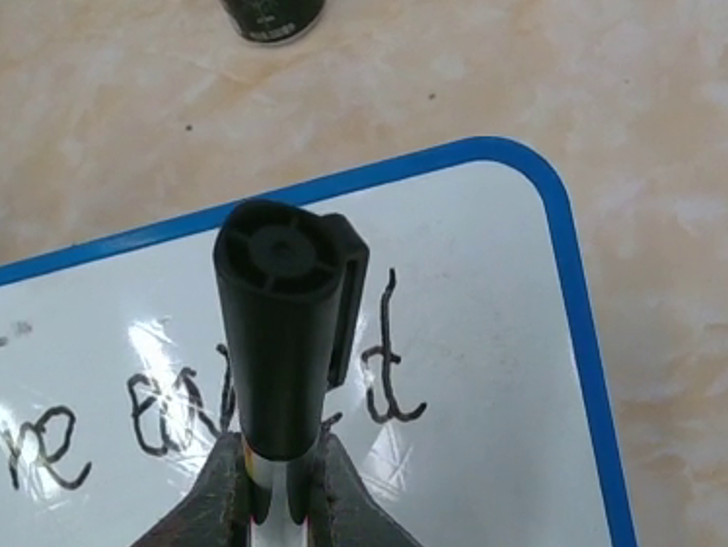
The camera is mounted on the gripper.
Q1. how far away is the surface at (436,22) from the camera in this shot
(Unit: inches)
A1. 16.5 inches

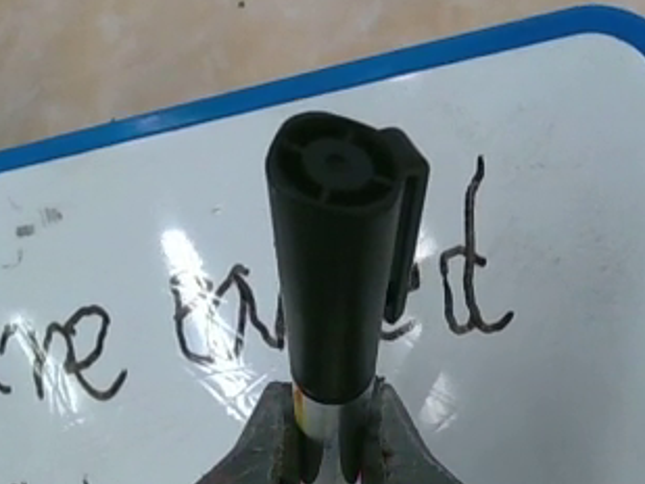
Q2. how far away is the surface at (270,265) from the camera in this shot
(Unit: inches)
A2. 8.0 inches

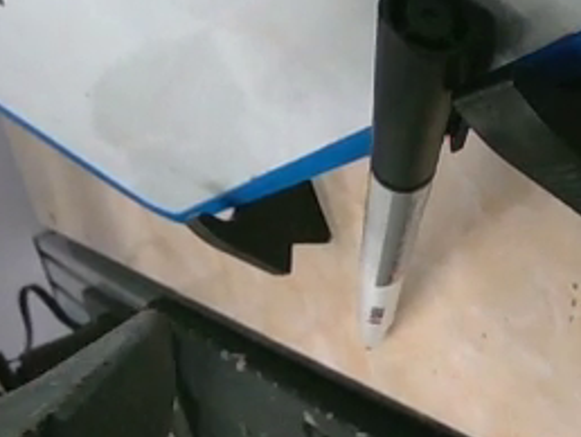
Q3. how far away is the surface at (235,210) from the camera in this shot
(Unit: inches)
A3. 10.0 inches

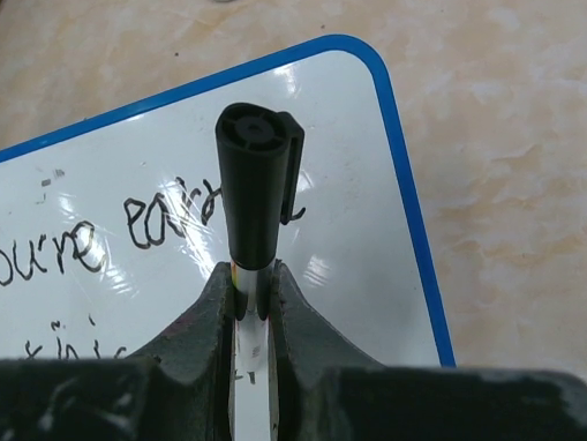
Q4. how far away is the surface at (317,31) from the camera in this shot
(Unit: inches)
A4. 14.3 inches

